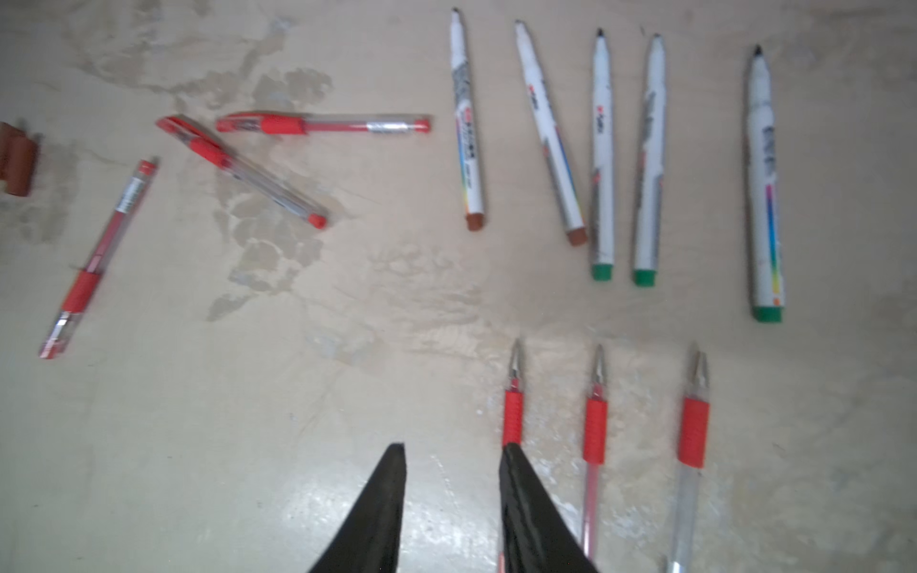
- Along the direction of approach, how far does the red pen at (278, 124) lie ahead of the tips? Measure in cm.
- 17.2 centimetres or so.
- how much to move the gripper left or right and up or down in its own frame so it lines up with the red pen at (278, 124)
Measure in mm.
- Move 118 millimetres to the left and 81 millimetres up.
